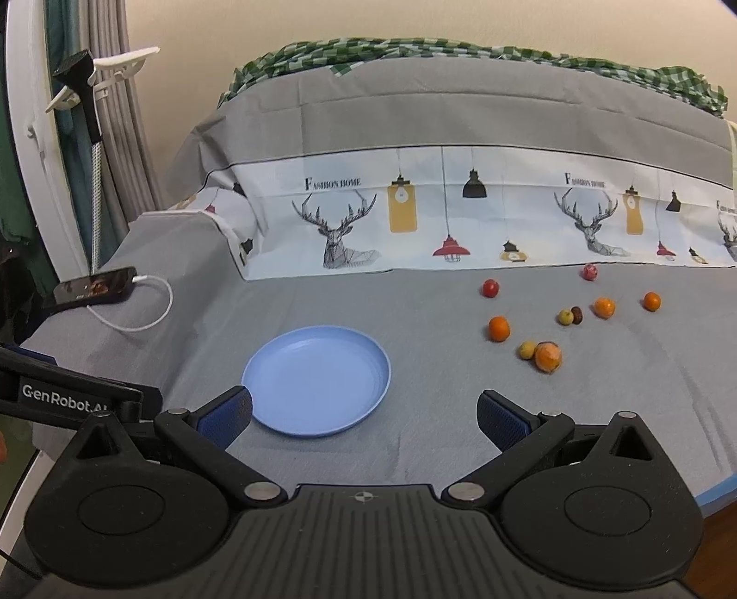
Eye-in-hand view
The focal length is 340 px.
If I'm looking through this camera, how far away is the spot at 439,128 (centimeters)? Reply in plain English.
From the lens, the spot at 439,128 is about 68.8 centimeters away.
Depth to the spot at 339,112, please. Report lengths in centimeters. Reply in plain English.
Relative to the camera, the spot at 339,112 sits at a depth of 69.8 centimeters.
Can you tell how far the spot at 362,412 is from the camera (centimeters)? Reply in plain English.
Along the camera's viewing axis, the spot at 362,412 is 39.5 centimeters out.
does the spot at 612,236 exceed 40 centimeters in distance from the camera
Yes.
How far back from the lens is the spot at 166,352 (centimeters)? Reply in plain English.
Measured from the camera, the spot at 166,352 is 43.5 centimeters away.
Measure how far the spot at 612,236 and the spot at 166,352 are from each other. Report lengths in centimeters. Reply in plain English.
The distance separating the spot at 612,236 and the spot at 166,352 is roughly 95.2 centimeters.
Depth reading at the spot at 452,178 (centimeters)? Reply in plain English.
The z-distance from the camera to the spot at 452,178 is 71.8 centimeters.
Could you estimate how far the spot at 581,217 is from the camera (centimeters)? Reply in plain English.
The z-distance from the camera to the spot at 581,217 is 70.0 centimeters.
